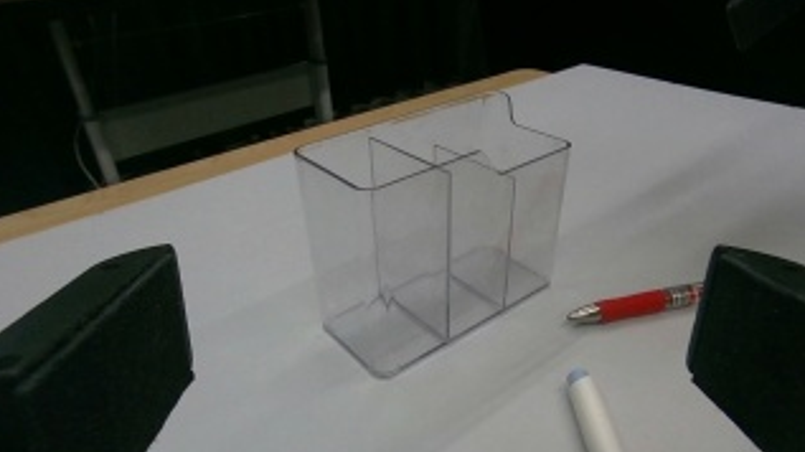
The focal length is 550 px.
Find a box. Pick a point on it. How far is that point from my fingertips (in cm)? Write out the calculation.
Where the fingertips would meet: pixel (447, 302), depth ≈ 11.2 cm
Box: pixel (432, 227), depth ≈ 24.3 cm
Forward = object depth − fingertip depth = 24.3 − 11.2 = 13.1 cm
Right of the fingertips ≈ 0.5 cm
Down from the fingertips ≈ -3.1 cm
Distance = √(forward² + right² + down²) = √(13.1² + 0.5² + (-3.1)²) = 13.5 cm
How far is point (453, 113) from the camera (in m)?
0.30
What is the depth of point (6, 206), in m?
1.72
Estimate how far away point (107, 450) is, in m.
0.07
